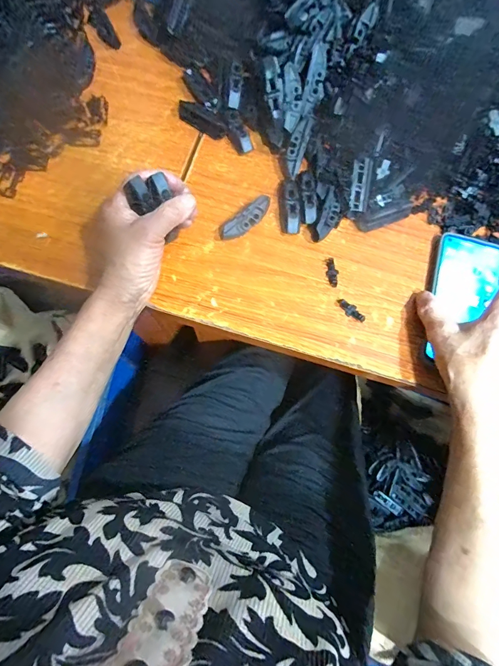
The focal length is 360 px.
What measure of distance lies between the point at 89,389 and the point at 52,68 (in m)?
0.423

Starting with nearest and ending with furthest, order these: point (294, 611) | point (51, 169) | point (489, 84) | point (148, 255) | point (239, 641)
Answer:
point (239, 641) → point (294, 611) → point (148, 255) → point (489, 84) → point (51, 169)

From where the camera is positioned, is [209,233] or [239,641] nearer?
[239,641]

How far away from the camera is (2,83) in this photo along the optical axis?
1.472 ft

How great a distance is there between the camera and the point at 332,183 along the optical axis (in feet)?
1.393

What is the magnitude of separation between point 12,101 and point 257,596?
589 mm

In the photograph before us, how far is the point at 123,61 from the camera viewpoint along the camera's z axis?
494 mm

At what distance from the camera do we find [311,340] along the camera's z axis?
39.4 centimetres

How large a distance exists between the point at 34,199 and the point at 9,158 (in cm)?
6.3

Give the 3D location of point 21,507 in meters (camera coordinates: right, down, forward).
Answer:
(-0.188, 0.144, 0.297)

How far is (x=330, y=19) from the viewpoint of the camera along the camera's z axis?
16.17 inches

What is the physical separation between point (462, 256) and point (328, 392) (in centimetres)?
24.1

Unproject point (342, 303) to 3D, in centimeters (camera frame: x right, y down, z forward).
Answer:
(10.4, -3.3, 40.3)

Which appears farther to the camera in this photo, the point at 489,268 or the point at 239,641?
the point at 489,268

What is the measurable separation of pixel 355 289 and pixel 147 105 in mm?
362

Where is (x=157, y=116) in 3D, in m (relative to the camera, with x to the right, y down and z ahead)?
(-0.119, -0.280, 0.467)

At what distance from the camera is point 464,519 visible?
0.311 meters

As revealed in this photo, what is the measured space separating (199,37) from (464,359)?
50.3 centimetres

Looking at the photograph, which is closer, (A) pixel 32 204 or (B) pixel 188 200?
(B) pixel 188 200

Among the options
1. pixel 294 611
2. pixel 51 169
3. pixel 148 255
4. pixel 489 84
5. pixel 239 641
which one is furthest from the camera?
pixel 51 169

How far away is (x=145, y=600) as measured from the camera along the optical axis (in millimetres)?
226

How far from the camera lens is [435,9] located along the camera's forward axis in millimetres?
384

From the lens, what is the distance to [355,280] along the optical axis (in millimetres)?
415
